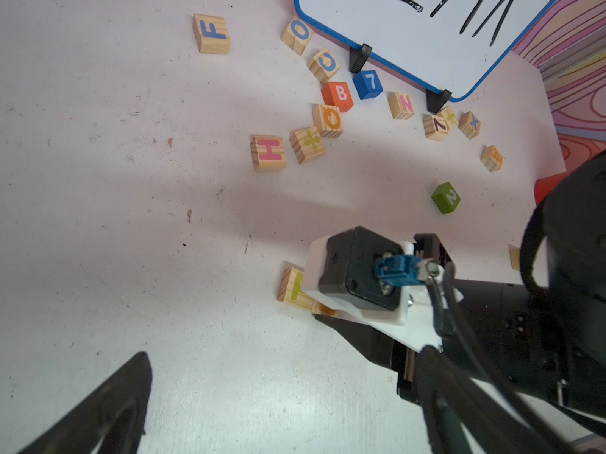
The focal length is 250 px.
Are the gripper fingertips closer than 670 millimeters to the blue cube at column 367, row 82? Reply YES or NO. YES
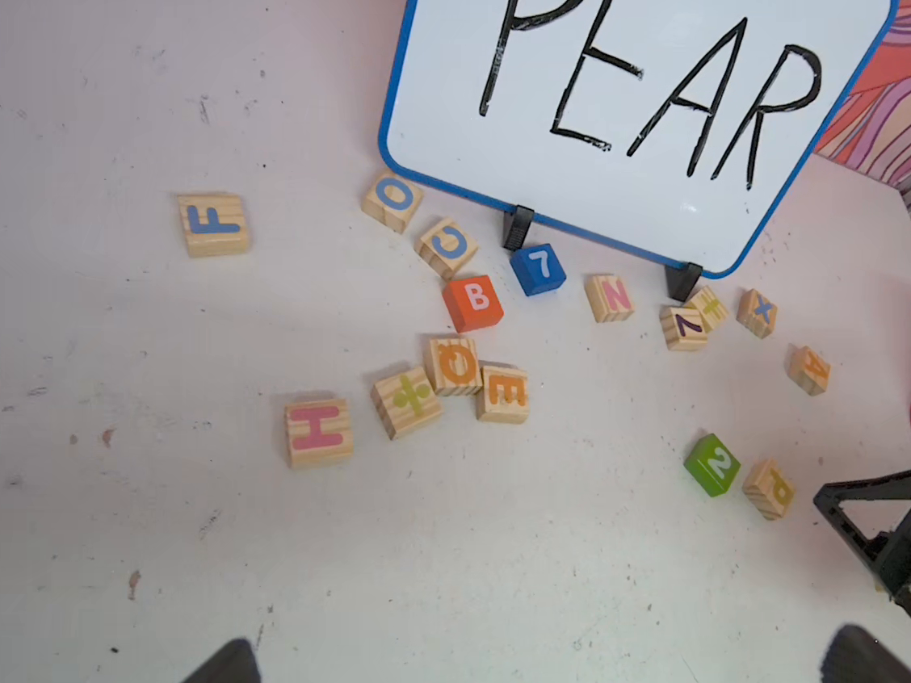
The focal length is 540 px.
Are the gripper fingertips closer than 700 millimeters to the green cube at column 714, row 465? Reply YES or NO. YES
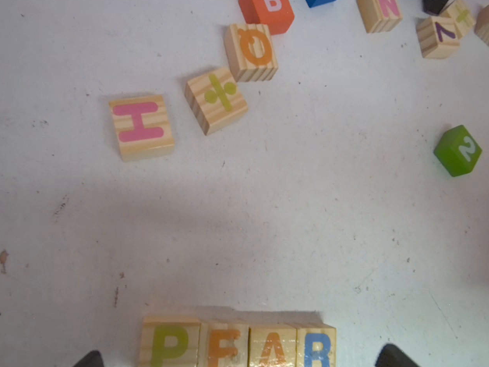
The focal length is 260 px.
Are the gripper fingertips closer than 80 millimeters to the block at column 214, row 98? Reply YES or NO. NO
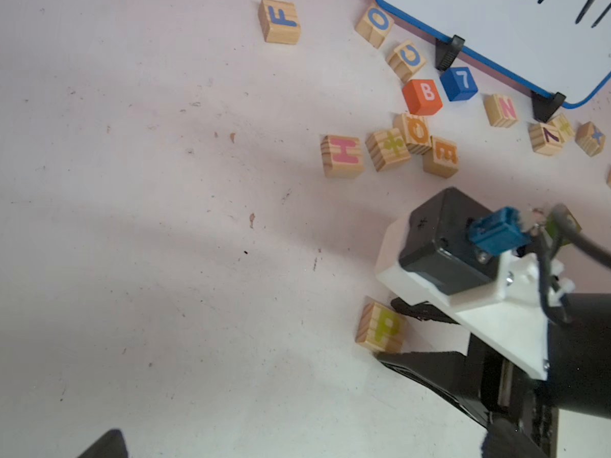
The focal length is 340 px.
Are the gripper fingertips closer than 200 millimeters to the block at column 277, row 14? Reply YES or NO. NO
